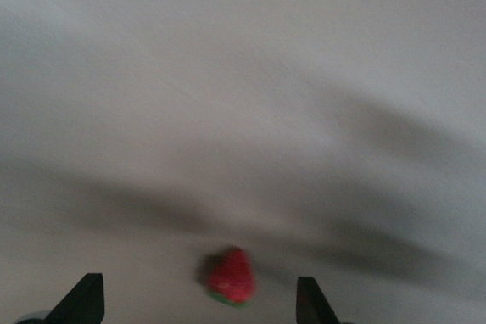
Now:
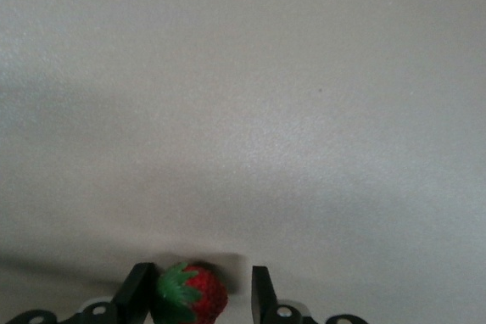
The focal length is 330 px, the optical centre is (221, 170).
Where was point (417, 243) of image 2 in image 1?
[476, 216]
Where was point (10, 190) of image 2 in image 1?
[214, 156]
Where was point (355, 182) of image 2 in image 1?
[437, 169]
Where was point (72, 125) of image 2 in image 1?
[256, 116]
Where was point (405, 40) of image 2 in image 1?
out of view
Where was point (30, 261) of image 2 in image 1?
[220, 202]
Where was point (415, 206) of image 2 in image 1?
[478, 189]
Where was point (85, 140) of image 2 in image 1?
[263, 127]
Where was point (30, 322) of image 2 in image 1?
on the gripper
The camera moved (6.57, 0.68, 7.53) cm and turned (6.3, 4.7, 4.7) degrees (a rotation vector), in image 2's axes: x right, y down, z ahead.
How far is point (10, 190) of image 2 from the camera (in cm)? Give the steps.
Same point in image 1: (214, 156)
Lens distortion: small
Corrected for the turn = (214, 156) rotated by (-6.3, -4.7, -4.7) degrees = (187, 194)
Parallax in x = 187 - 10 = 177 px
Pixels from centre = 187 - 221 = -34 px
Depth = (focal length * move right - pixels from centre * move ahead) / parallax = (330 * 6.57 - (-34) * 7.53) / 177 = (2168.1 - (-256.02)) / 177 = 2424.12 / 177 = 13.7 cm
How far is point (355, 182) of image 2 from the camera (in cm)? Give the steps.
Same point in image 1: (437, 169)
Lens distortion: small
Corrected for the turn = (437, 169) rotated by (-6.3, -4.7, -4.7) degrees = (401, 189)
Parallax in x = 401 - 355 = 46 px
Pixels from centre = 401 - 221 = 180 px
Depth = (focal length * move right - pixels from centre * move ahead) / parallax = (330 * 6.57 - 180 * 7.53) / 46 = (2168.1 - 1355.4) / 46 = 812.7 / 46 = 17.7 cm
